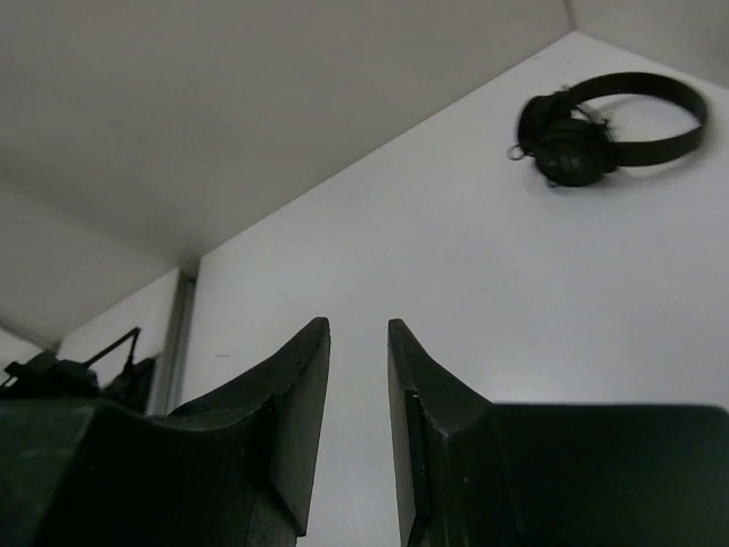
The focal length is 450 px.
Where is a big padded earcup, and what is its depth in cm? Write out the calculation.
Pixel: (571, 154)
Opposite edges: (534, 152), (607, 152)
Apparent size = 607 - 534 = 73 px
Actual size ~ 6.8 cm
Depth = focal length * actual size / apparent size = 450 * 6.8 / 73 = 41.9 cm
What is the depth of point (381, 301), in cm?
49.6
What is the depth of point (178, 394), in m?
0.572
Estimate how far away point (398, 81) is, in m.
0.665
